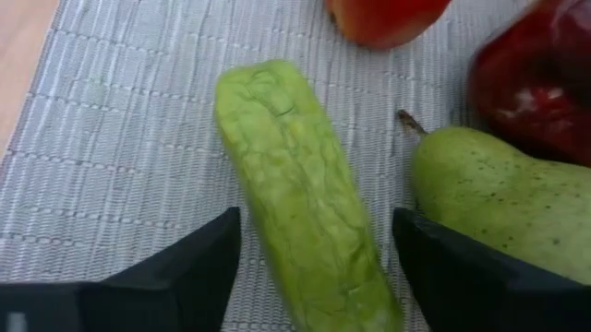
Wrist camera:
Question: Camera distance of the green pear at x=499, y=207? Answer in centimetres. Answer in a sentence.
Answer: In this image, the depth of the green pear at x=499, y=207 is roughly 9.2 cm.

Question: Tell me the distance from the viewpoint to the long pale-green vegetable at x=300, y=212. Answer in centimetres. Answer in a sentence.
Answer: The depth at the long pale-green vegetable at x=300, y=212 is 9.3 cm.

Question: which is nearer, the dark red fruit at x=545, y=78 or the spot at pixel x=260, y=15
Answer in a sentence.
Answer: When the dark red fruit at x=545, y=78 and the spot at pixel x=260, y=15 are compared by distance to the camera, the closer is the dark red fruit at x=545, y=78.

